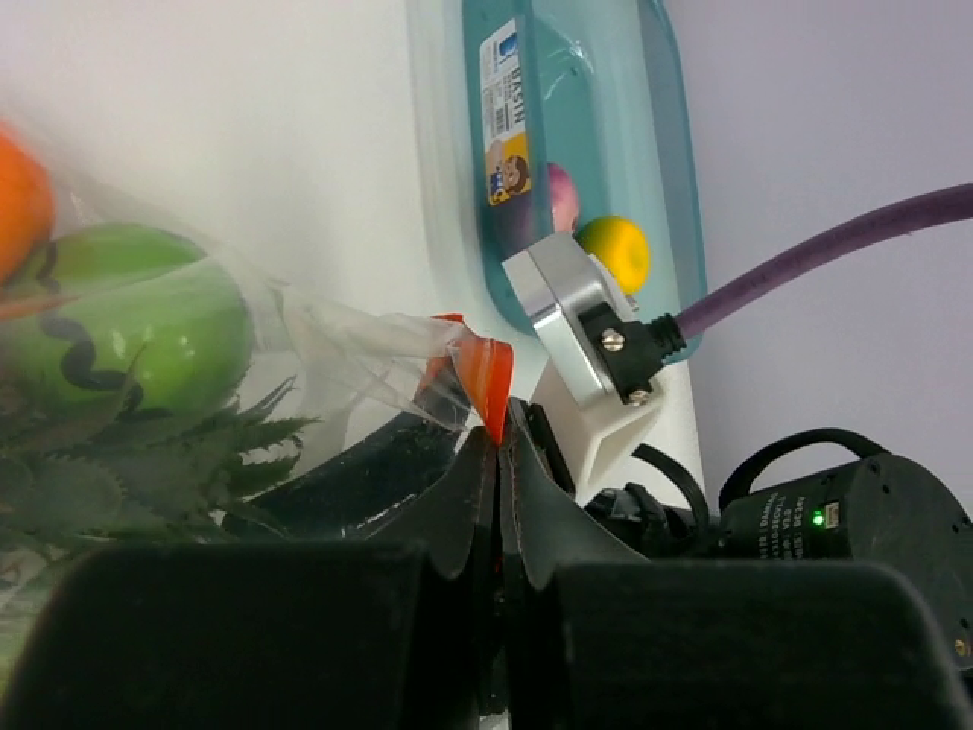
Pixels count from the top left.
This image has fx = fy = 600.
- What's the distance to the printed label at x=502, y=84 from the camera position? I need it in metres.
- 0.418 m
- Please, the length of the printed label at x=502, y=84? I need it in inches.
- 4.8 in
